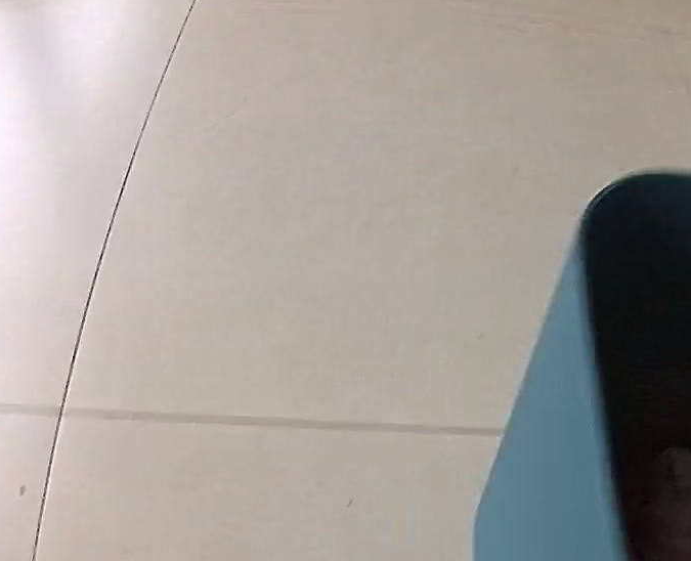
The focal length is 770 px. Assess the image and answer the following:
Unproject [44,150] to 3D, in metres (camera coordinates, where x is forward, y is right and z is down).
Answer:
(0.697, -0.291, -0.132)

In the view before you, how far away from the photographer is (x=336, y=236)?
0.63 metres

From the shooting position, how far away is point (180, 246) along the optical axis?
0.62m

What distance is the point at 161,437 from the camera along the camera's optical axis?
51.7 centimetres

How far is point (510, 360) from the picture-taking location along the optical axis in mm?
562

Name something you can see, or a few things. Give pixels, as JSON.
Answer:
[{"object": "teal bin", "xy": [547, 545]}]

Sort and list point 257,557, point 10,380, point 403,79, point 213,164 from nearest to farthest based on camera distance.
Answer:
point 257,557 → point 10,380 → point 213,164 → point 403,79

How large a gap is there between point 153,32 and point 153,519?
55.9 cm

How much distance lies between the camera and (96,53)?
79.5 centimetres

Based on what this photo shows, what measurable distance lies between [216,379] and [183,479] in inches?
3.15

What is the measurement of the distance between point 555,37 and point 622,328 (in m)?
0.59

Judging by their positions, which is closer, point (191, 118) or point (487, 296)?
point (487, 296)

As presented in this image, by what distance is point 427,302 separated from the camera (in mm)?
593

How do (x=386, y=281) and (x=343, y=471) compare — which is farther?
(x=386, y=281)

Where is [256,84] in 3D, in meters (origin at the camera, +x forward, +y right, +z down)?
(0.758, -0.093, -0.199)

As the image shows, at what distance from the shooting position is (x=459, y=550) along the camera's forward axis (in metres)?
0.47

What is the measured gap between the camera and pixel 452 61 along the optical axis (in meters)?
0.79

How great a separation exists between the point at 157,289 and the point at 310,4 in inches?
16.91
